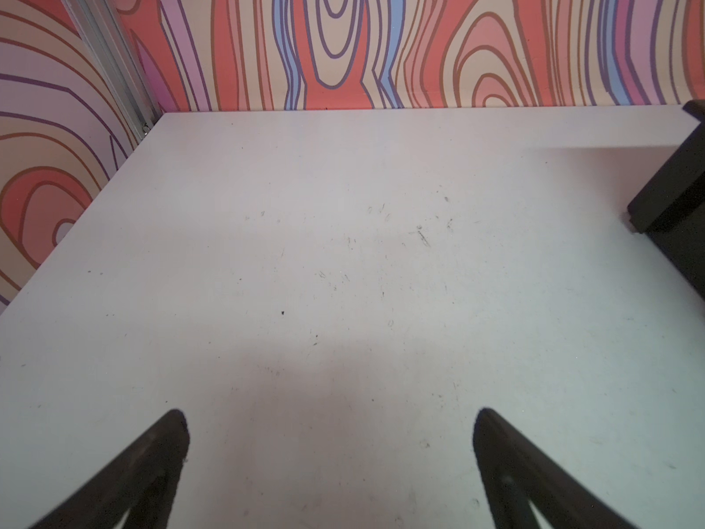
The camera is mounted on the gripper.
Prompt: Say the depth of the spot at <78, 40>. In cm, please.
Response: 30.8cm

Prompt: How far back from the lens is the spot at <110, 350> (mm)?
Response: 181mm

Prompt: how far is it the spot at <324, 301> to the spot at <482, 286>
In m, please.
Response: 0.112m

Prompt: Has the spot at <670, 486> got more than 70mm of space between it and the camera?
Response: yes

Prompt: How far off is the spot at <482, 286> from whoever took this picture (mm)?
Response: 216mm

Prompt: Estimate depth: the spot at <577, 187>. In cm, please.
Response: 28.3cm

